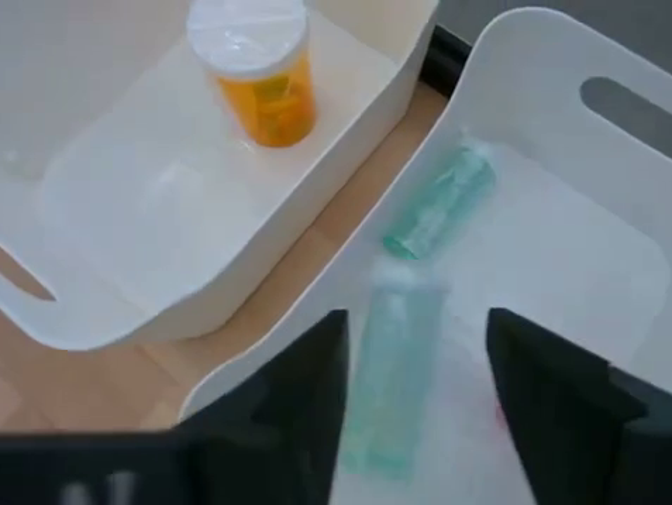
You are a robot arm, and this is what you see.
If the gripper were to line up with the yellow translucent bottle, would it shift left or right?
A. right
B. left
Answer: B
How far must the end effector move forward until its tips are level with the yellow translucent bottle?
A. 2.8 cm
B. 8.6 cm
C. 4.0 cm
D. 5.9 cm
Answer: B
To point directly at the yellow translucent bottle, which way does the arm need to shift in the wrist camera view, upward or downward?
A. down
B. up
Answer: B
